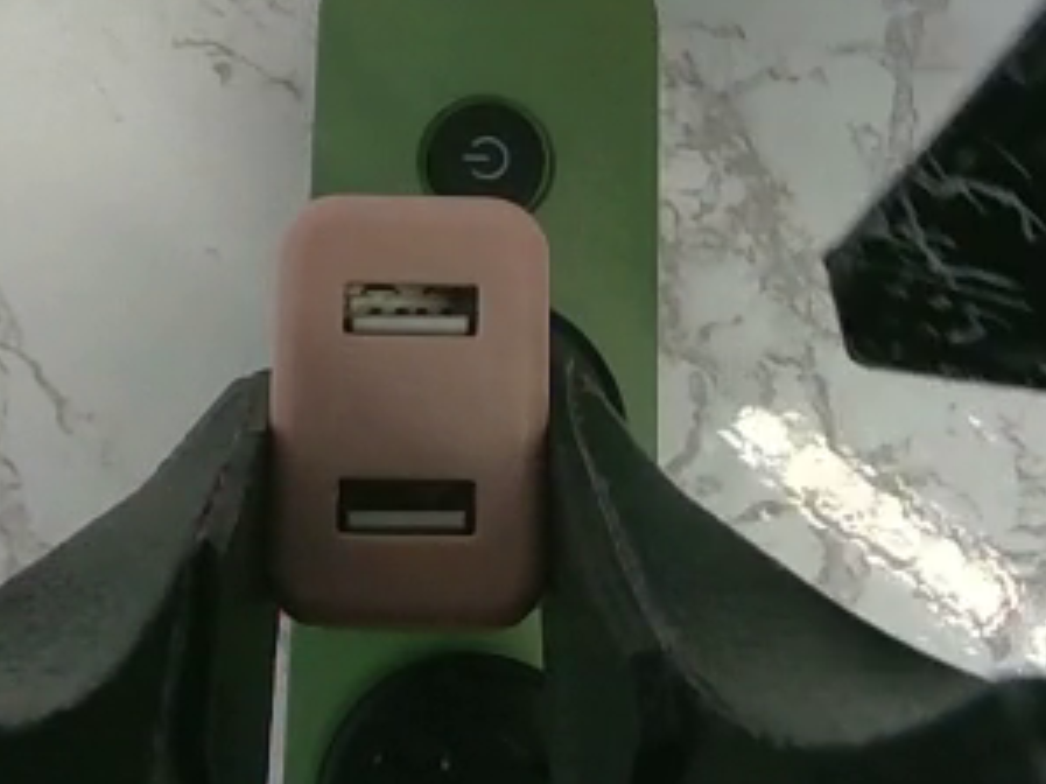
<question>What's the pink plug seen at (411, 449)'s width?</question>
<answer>About 2.6 centimetres across.</answer>
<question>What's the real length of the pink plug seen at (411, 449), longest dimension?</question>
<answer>Around 3.9 centimetres, longest side.</answer>
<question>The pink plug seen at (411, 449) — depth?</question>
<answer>12.3 centimetres from the camera.</answer>
